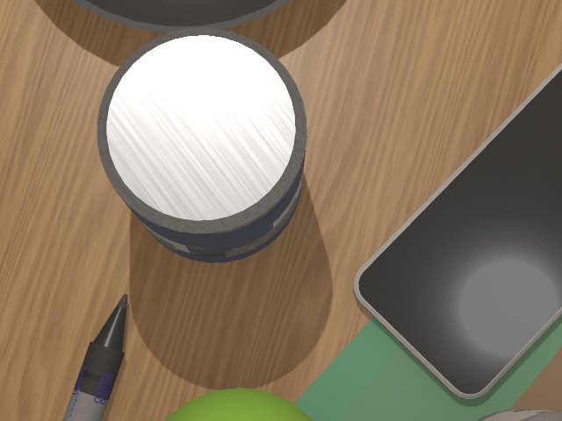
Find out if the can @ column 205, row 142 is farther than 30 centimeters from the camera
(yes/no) yes
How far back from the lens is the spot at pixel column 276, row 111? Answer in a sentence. Looking through the camera, the spot at pixel column 276, row 111 is about 46.1 centimeters away.
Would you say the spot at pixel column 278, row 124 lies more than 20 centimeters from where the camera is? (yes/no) yes
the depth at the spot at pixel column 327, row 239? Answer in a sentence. As far as I can tell, the spot at pixel column 327, row 239 is 56.6 centimeters from the camera.
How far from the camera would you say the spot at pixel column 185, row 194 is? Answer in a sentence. The distance from the camera to the spot at pixel column 185, row 194 comes out to 45.7 centimeters.
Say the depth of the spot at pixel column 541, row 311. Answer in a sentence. Measured from the camera, the spot at pixel column 541, row 311 is 55.2 centimeters away.
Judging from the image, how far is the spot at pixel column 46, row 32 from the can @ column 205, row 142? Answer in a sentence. Taking depth into account, the spot at pixel column 46, row 32 and the can @ column 205, row 142 are 15.1 centimeters apart.
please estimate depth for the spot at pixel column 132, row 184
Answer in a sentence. In camera coordinates, the spot at pixel column 132, row 184 has a depth of 45.8 centimeters.
